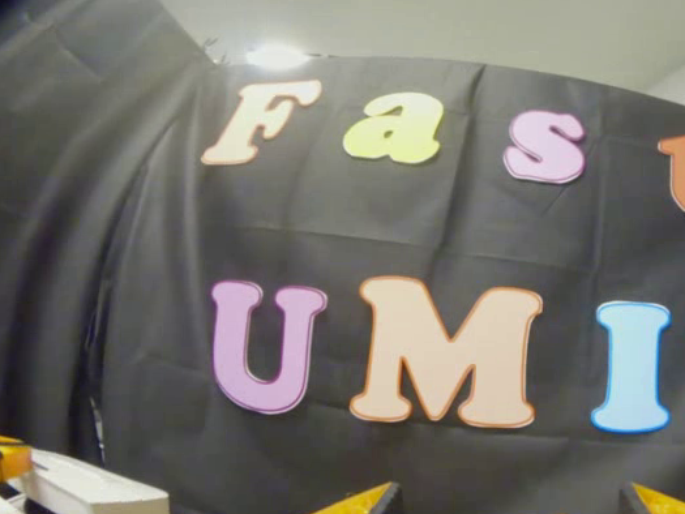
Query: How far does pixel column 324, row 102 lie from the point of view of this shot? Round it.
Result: Its depth is about 107 centimeters.
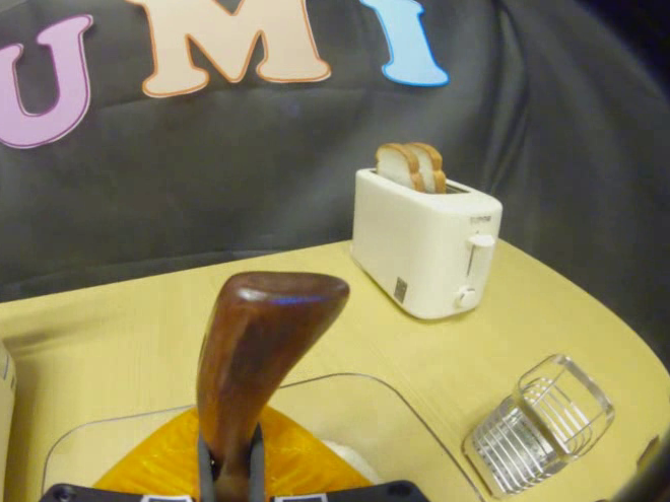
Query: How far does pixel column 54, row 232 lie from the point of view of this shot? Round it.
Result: Its depth is about 48 centimeters.
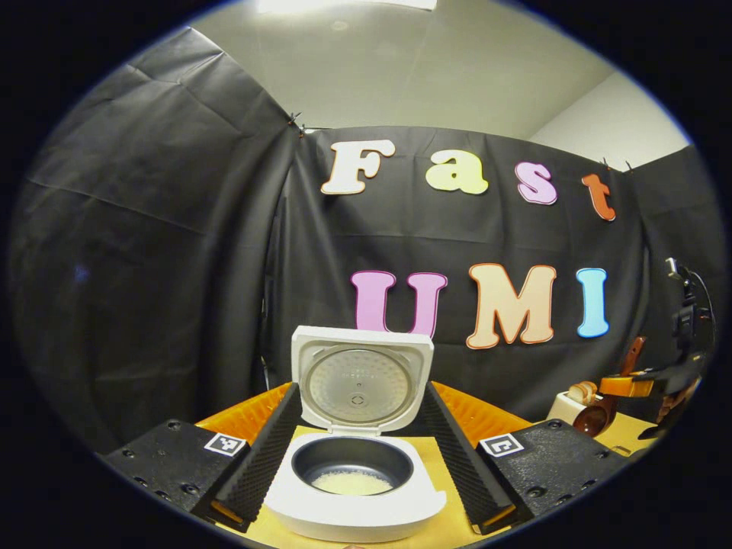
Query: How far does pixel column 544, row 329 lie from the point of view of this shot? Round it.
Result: Its depth is about 62 centimeters.
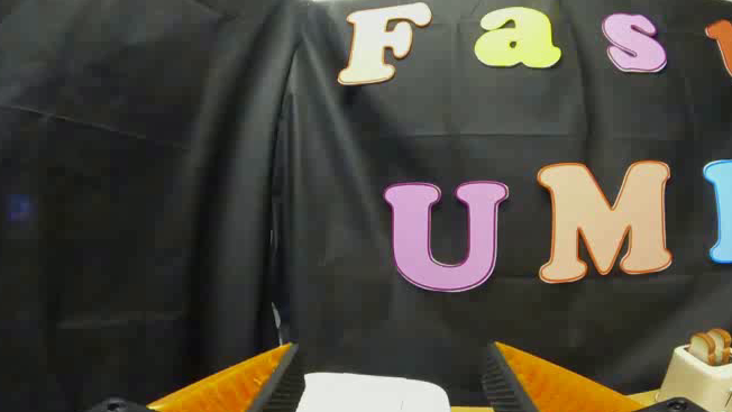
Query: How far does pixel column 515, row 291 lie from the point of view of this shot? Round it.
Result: Its depth is about 73 centimeters.
